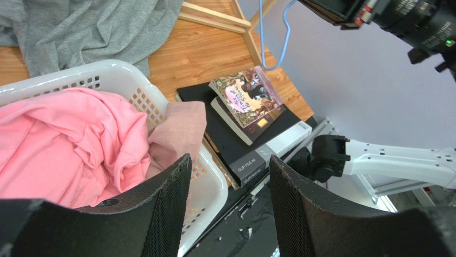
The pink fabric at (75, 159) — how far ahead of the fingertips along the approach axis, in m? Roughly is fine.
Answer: 0.06
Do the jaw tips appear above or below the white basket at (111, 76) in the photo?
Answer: Below.
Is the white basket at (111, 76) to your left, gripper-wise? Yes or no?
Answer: Yes.
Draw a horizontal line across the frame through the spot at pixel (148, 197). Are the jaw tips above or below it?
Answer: Above.
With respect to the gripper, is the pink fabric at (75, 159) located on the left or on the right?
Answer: left
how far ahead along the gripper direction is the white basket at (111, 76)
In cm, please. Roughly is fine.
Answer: 19
